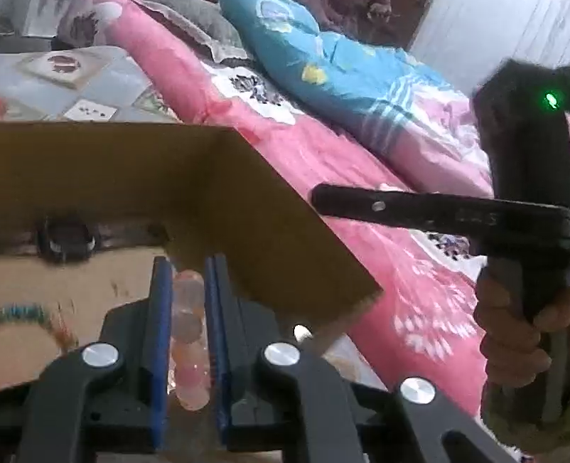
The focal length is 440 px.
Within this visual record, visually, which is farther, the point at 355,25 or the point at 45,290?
the point at 355,25

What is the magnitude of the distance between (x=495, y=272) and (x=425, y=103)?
3.595 ft

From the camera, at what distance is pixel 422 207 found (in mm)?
204

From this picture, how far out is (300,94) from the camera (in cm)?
83.8

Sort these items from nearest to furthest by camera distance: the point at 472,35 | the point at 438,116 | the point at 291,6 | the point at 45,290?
the point at 45,290
the point at 291,6
the point at 438,116
the point at 472,35

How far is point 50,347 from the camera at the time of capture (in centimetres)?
27.5

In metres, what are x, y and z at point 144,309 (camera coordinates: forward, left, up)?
(0.096, 0.032, -0.018)

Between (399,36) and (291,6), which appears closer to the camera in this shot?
(291,6)

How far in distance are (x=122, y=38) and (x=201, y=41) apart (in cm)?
16.0

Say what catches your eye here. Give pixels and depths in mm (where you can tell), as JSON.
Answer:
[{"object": "pink bed cover", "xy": [291, 148], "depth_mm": 649}, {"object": "multicoloured bead bracelet", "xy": [11, 325]}, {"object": "open cardboard box", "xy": [75, 172], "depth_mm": 329}, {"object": "dark watch", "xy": [68, 240], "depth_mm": 335}, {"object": "pink bead bracelet", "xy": [190, 328]}]

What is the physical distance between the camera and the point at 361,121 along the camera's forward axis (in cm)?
80.0

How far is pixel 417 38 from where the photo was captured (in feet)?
8.572

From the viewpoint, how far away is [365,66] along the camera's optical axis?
1.227 m

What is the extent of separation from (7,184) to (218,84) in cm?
49.2

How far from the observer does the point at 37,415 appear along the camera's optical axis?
59 millimetres

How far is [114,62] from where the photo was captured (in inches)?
25.09

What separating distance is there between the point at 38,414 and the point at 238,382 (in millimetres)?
37

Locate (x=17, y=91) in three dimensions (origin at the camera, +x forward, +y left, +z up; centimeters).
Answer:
(48.2, 35.4, 18.3)
